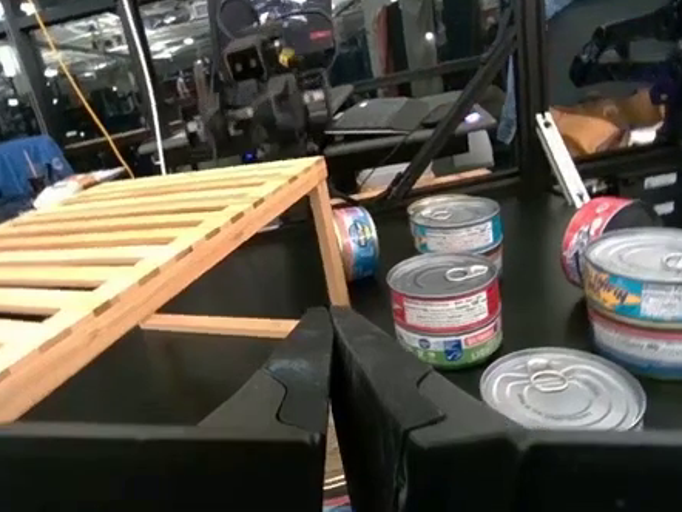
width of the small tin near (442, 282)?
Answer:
78 mm
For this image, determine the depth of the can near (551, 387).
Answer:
297 mm
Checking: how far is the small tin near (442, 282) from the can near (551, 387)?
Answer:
113 mm
